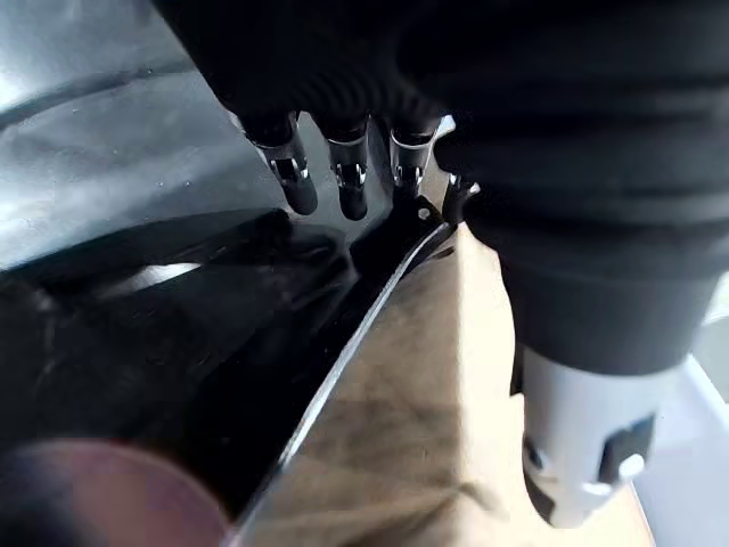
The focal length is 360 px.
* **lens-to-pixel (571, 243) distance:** 6.1 cm.
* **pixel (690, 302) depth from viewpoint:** 6.2 cm.
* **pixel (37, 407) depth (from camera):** 16.4 cm.
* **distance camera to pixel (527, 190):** 6.1 cm.
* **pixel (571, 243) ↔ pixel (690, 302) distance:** 2.3 cm.
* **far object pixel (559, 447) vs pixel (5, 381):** Pixel (5, 381).
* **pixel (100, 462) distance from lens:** 15.2 cm.
